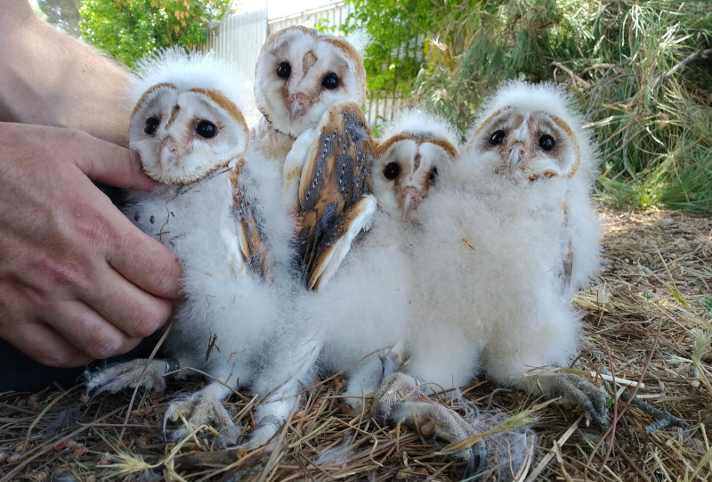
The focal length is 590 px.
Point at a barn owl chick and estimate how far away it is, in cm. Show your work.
Position in the image: (209, 232)
Opposite edges: (193, 53), (225, 425)
Size in pixels = √((225 - 193)² + (425 - 53)²) = 373 px
Real size ≈ 20.0 cm
Depth = focal length × real size / size in pixels = 590 × 20.0 / 373 = 31.6 cm
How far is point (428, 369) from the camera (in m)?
0.332
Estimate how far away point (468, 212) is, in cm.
33.7
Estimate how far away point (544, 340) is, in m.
0.334
